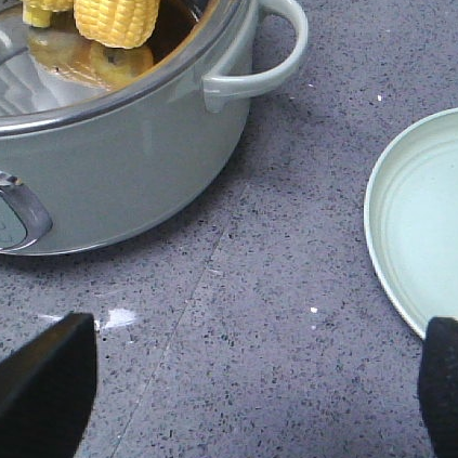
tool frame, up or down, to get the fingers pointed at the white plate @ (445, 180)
You'd move down.

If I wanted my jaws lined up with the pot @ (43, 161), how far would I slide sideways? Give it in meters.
Best guess: 0.095 m left.

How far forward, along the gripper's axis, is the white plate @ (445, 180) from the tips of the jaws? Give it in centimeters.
About 25.5 cm.

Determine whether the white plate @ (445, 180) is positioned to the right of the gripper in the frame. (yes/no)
Yes.

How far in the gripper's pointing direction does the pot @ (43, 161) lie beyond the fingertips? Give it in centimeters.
12.7 cm or so.

